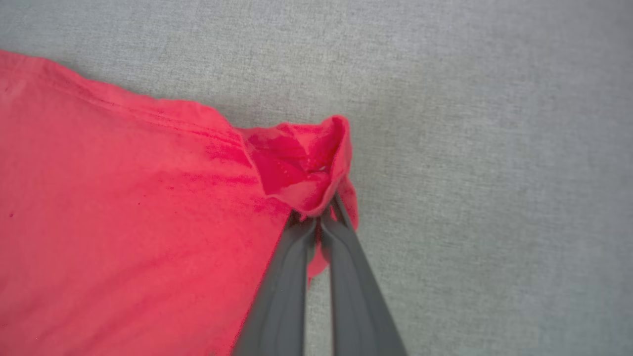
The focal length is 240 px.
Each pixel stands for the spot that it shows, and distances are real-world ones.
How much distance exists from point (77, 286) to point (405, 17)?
27.6 cm

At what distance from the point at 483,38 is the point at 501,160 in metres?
0.078

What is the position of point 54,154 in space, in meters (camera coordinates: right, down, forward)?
(-0.179, -0.014, 0.157)

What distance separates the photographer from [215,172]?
15.0cm

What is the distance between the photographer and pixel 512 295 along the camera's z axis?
0.137m

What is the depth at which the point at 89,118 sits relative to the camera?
0.519ft

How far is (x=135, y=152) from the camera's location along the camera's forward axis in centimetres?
15.3

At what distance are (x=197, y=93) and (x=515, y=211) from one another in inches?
8.17

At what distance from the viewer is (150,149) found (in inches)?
6.01

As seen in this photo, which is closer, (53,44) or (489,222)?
(489,222)

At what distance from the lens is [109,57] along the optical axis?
0.161m

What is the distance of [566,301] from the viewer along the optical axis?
5.36 inches

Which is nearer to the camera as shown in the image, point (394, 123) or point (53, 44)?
point (394, 123)

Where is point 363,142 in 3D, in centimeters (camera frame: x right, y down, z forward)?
(2.9, -2.0, 14.5)

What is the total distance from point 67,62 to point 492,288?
318 millimetres

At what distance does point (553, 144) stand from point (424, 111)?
0.081 m

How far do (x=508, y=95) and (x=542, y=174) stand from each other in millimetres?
52

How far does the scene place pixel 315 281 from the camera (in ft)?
0.468

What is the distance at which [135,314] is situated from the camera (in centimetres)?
14.8

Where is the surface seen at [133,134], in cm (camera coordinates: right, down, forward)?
(-11.8, -2.6, 15.4)

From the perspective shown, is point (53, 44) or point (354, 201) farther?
point (53, 44)
